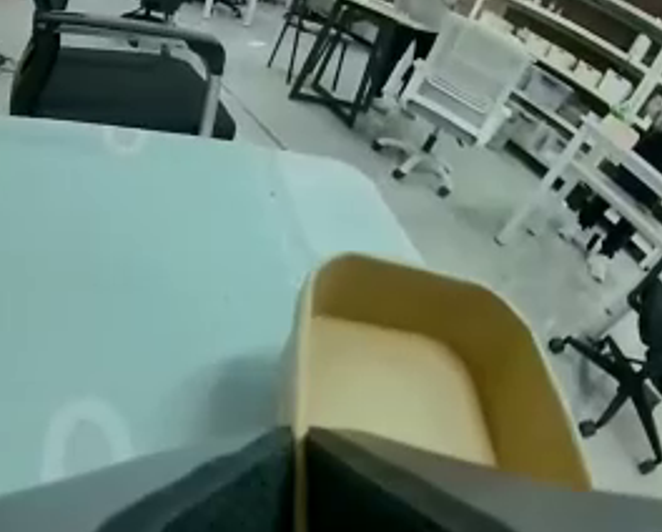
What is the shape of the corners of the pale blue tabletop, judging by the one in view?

Rounded.

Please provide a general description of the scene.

The photo shows a pale blue tabletop with an open yellow container held at its edge by a gripper with dark tips. Beyond the table is a room with a light grey floor, several office chairs, and other tables. Shelves holding various items stand in the background at the upper right.

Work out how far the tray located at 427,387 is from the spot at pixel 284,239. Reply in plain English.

approx 154 millimeters

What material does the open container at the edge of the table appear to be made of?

It appears to be plastic.

